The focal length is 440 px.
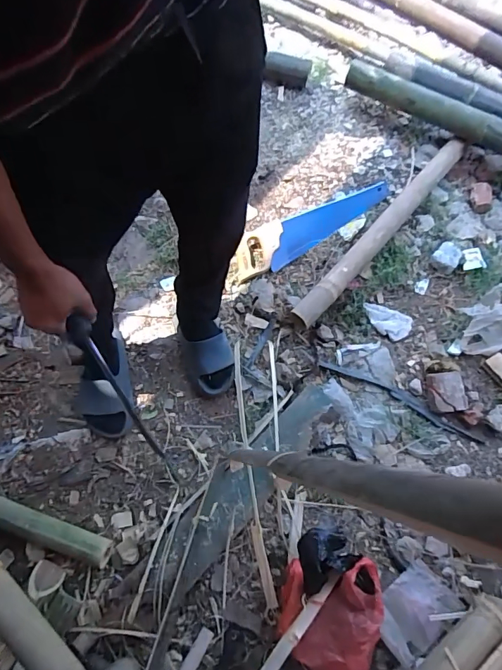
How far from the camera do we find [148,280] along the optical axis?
4.116 ft

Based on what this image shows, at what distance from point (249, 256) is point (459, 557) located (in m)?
0.92

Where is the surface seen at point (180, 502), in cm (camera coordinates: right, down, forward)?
(-16.2, 38.5, 98.5)

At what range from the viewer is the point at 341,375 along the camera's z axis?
1170 millimetres

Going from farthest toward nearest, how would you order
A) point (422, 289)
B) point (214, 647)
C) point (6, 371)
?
point (422, 289) > point (6, 371) > point (214, 647)

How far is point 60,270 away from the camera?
1.872 feet

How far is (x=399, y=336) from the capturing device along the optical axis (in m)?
1.27

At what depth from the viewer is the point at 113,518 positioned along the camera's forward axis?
38.51 inches

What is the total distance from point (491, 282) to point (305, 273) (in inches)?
20.88

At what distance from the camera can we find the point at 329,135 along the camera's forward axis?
152.7 cm

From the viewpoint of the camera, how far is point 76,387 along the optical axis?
43.39 inches

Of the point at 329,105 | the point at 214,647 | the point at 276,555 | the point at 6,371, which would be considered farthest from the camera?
the point at 329,105

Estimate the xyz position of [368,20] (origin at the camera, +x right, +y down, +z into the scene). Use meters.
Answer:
(0.450, -1.220, 1.840)

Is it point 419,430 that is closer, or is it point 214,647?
point 214,647

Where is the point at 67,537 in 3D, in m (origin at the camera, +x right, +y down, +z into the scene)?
(-0.402, 0.443, 0.917)

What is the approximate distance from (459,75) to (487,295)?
77.7cm

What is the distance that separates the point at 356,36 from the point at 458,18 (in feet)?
1.09

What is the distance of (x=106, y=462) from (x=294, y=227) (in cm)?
83.8

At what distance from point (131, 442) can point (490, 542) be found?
3.340 ft

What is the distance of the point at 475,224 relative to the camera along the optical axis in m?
1.45

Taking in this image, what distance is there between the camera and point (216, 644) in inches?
34.90

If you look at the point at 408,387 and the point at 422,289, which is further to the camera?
the point at 422,289

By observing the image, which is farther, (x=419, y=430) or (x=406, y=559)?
(x=419, y=430)
